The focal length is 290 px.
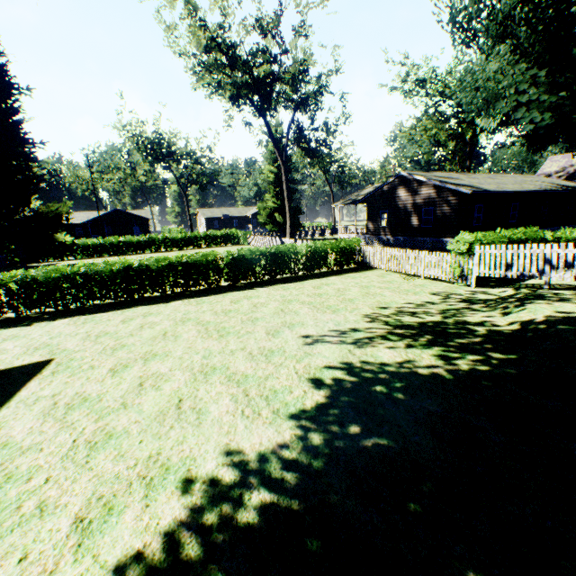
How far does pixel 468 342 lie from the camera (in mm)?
7285

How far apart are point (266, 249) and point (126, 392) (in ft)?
34.4

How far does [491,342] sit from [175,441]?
7450mm

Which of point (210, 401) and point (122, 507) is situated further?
point (210, 401)

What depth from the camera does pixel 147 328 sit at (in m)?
9.51

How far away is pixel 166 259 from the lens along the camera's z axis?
520 inches

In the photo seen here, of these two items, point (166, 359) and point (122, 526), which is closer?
point (122, 526)

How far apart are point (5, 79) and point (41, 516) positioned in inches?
1287

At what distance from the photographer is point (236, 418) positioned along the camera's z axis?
4.92m

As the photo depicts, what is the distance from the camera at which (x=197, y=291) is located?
14.3m

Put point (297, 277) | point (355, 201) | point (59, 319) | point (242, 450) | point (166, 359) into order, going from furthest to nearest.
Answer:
point (355, 201)
point (297, 277)
point (59, 319)
point (166, 359)
point (242, 450)

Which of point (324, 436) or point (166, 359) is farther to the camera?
point (166, 359)

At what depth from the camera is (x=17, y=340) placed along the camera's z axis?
9000 millimetres

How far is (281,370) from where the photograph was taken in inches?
253

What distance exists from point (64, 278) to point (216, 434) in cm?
1084

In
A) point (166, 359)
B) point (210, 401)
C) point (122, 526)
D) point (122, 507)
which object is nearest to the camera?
point (122, 526)

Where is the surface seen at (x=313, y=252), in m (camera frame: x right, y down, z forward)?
(1.47, -2.03, 16.47)

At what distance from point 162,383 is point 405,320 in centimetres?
700

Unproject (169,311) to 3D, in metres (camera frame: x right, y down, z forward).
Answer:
(-4.58, 0.92, 11.15)

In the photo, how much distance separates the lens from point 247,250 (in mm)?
14836

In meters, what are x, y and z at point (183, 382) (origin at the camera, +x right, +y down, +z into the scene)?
(-2.24, 2.01, 6.15)

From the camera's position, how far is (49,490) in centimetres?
376

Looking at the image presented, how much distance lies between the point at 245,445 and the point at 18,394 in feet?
17.2
